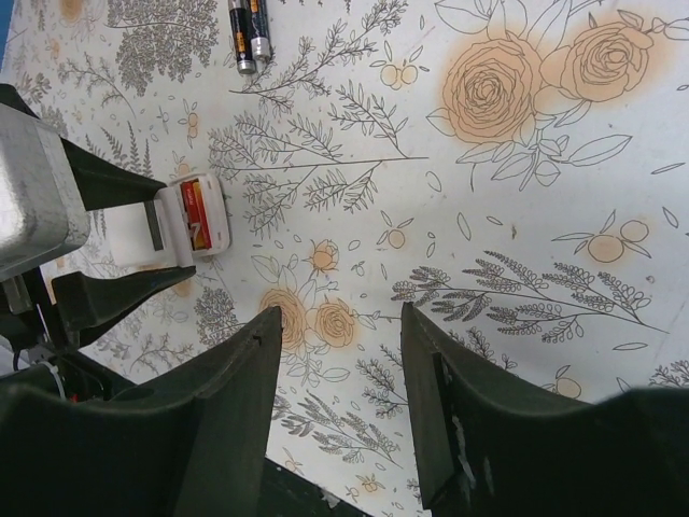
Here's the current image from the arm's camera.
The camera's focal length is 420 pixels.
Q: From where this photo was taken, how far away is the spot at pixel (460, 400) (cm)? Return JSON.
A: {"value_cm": 7.5}
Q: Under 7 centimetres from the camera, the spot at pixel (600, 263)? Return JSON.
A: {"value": false}
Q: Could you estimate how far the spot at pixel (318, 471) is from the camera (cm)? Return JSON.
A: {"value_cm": 27.0}
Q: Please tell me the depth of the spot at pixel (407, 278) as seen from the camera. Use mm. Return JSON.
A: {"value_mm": 209}
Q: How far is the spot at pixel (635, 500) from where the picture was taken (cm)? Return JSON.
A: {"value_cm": 3.5}
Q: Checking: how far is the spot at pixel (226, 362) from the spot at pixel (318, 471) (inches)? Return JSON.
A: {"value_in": 8.1}
